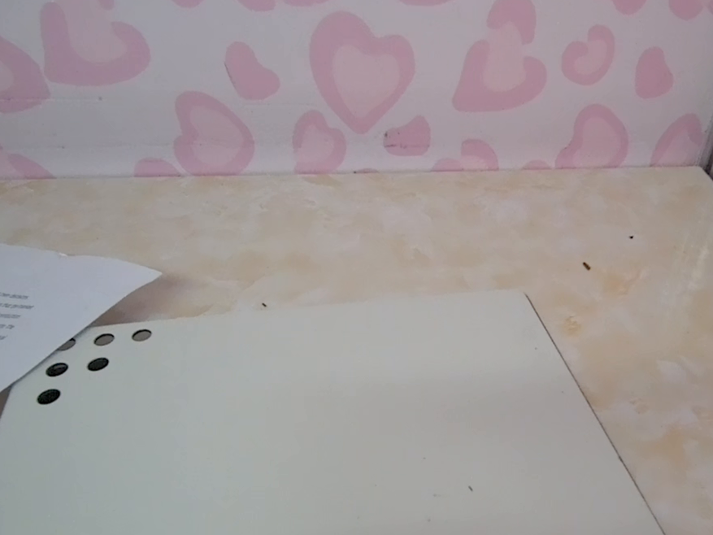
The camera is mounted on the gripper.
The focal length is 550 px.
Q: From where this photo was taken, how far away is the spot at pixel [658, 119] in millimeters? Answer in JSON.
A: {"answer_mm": 422}
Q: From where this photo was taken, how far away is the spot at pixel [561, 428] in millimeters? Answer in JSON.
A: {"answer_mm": 222}
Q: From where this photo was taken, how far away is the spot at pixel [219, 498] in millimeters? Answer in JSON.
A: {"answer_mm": 216}
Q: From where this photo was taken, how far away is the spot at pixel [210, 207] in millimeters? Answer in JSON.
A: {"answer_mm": 396}
